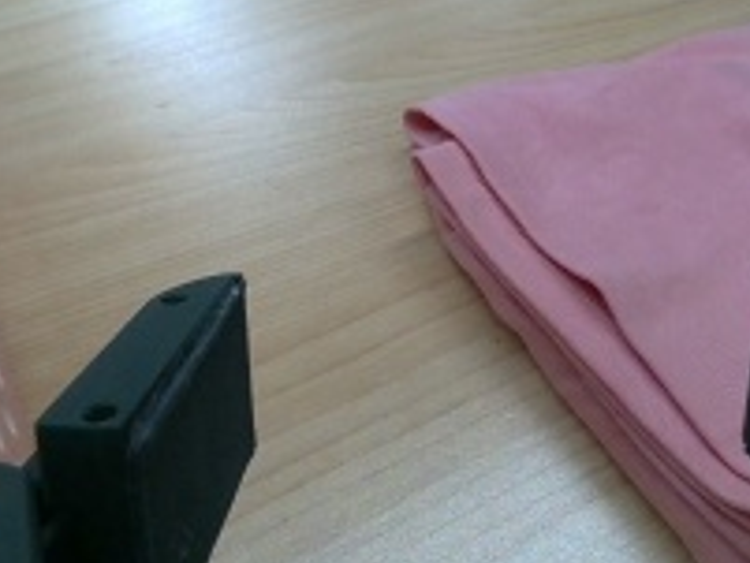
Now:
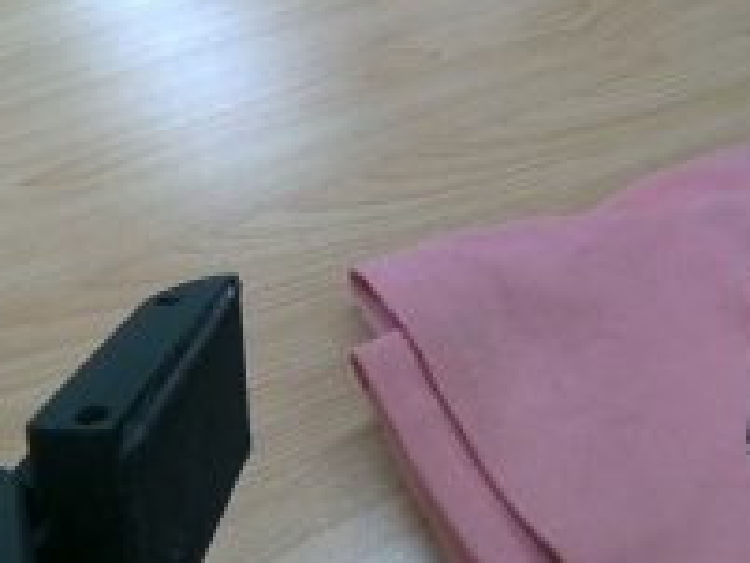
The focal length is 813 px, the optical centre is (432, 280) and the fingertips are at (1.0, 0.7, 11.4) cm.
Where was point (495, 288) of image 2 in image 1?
[533, 115]
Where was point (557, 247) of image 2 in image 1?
[586, 87]
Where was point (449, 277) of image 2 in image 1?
[493, 107]
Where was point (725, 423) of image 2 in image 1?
[729, 212]
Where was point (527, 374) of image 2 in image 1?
[562, 176]
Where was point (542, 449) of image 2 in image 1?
[576, 225]
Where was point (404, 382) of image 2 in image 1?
[459, 176]
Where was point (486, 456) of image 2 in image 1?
[530, 227]
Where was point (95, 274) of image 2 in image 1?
[177, 127]
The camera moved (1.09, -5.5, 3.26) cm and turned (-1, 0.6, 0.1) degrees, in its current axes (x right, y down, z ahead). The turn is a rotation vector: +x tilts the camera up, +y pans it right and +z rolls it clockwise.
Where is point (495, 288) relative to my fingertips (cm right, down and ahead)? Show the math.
Same point in image 1: (533, 115)
Lens distortion: small
Without the rotation = (533, 115) rotated by (1, -0.6, -0.1) degrees = (524, 100)
Disparity in y = 100 - 288 = -188 px
Pixels from centre = 100 - 280 = -180 px
Depth = (focal length * move down - pixels from centre * move ahead) / disparity = (813 * (-5.5) - (-180) * 3.26) / (-188) = (-4471.5 - (-586.8)) / (-188) = -3884.7 / (-188) = 20.7 cm
Right of the camera = (x - centre x) * depth / focal length = (495 - 432) * 20.7 / 813 = 1.6 cm
Down from the camera = (y - centre y) * depth / focal length = (288 - 280) * 20.7 / 813 = 0.2 cm
From the fingertips = (right, down, depth) - fingertips = (1.6, 0.2, 20.7) - (1.0, 0.7, 11.4) = (0.6, -0.5, 9.3) cm
Between the fingers? no
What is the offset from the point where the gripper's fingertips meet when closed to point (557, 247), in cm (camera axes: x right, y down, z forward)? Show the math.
Same point in image 1: (586, 87)
Lens distortion: small
Without the rotation = (586, 87) rotated by (1, -0.6, -0.1) degrees = (577, 72)
Disparity in y = 72 - 247 = -175 px
Pixels from centre = 72 - 280 = -208 px
Depth = (focal length * move down - pixels from centre * move ahead) / disparity = (813 * (-5.5) - (-208) * 3.26) / (-175) = (-4471.5 - (-678.08)) / (-175) = -3793.42 / (-175) = 21.7 cm
Right of the camera = (x - centre x) * depth / focal length = (557 - 432) * 21.7 / 813 = 3.3 cm
Down from the camera = (y - centre y) * depth / focal length = (247 - 280) * 21.7 / 813 = -0.9 cm
From the fingertips = (right, down, depth) - fingertips = (3.3, -0.9, 21.7) - (1.0, 0.7, 11.4) = (2.3, -1.6, 10.3) cm
Between the fingers? no
